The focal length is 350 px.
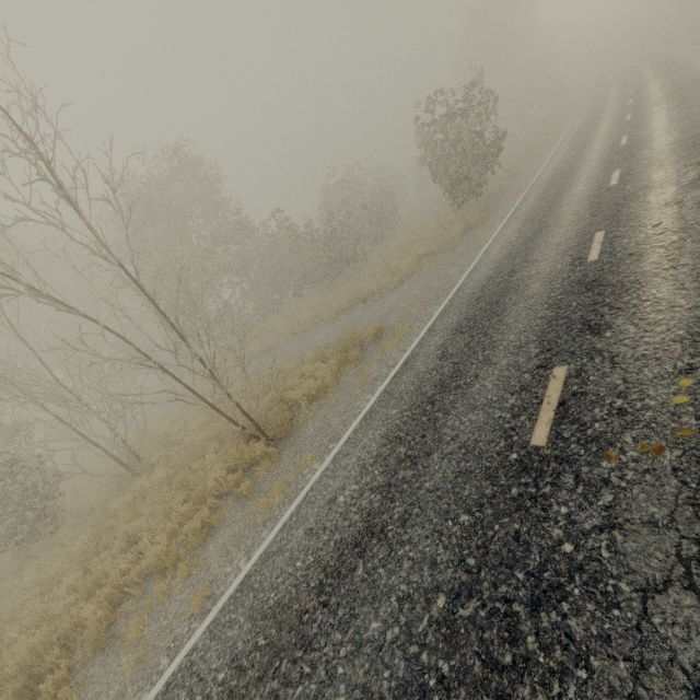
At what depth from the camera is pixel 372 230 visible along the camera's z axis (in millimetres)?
27797

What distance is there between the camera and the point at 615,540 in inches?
117

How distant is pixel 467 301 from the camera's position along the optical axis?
9.02 meters

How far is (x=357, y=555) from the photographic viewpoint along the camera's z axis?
4297 millimetres

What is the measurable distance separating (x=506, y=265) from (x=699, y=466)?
736 centimetres

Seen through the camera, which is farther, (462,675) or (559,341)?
(559,341)

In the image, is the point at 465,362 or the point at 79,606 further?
the point at 79,606

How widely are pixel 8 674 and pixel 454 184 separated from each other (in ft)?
70.1

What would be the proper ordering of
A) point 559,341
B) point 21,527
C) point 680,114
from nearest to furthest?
1. point 559,341
2. point 21,527
3. point 680,114

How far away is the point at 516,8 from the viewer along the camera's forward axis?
34.2 metres

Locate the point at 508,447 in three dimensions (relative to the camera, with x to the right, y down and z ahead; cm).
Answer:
(197, 122, 437)

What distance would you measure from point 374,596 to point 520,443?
2.43 meters

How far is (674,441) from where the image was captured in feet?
11.1

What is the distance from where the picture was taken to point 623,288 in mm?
5809

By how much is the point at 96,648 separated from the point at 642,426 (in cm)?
878

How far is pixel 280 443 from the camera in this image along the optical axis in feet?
28.1

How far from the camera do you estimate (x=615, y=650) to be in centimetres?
244

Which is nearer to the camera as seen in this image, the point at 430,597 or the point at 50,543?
the point at 430,597

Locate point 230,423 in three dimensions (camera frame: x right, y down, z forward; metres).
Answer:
(-3.98, 2.46, 11.64)

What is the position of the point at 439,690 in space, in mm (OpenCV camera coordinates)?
(705, 2696, 2770)

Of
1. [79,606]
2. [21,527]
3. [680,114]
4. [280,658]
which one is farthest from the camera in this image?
[680,114]

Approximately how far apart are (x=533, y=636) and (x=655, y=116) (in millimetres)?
19473
